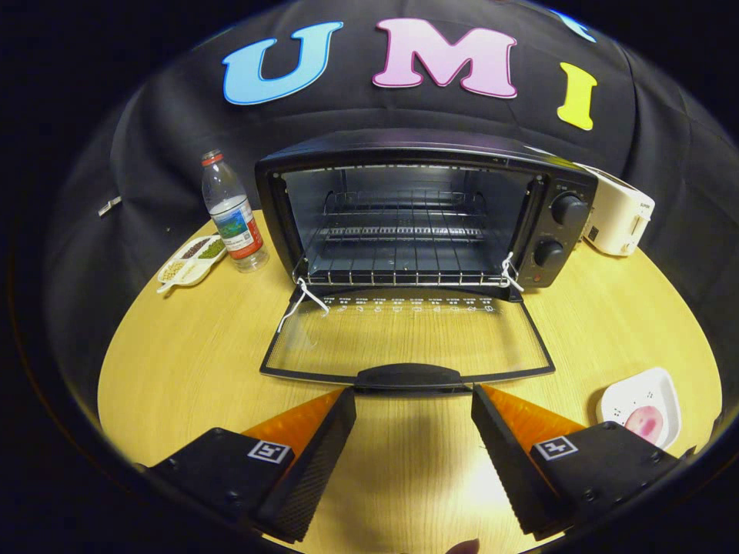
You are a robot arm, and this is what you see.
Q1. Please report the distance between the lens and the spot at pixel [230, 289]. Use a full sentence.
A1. Relative to the camera, the spot at pixel [230, 289] sits at a depth of 35.1 cm.

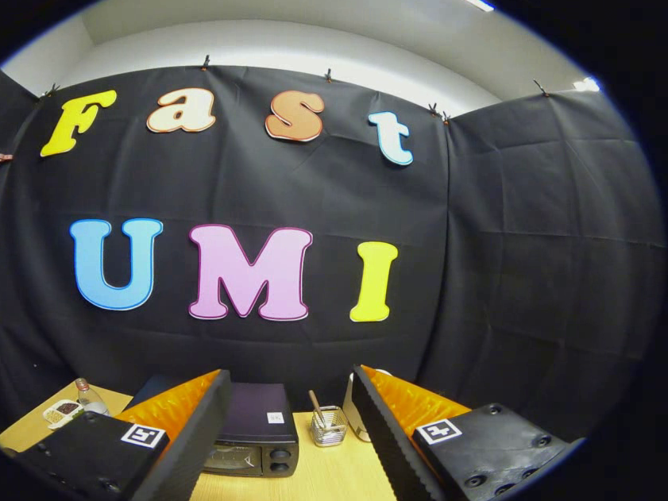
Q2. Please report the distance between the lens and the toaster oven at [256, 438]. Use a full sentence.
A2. Relative to the camera, the toaster oven at [256, 438] sits at a depth of 31.4 cm.

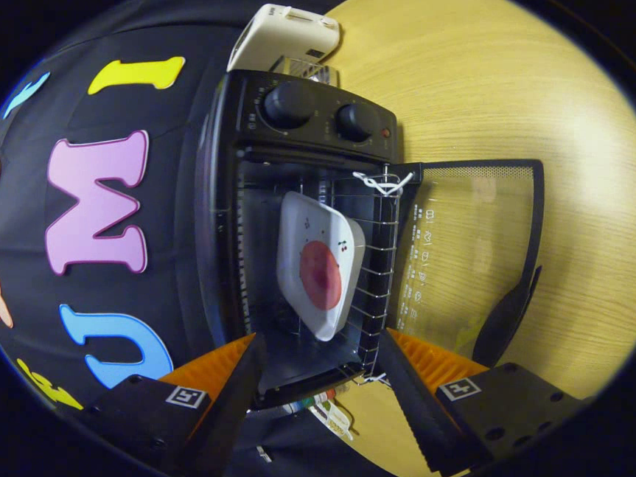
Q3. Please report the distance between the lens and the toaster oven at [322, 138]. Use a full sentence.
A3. Relative to the camera, the toaster oven at [322, 138] sits at a depth of 15.6 cm.

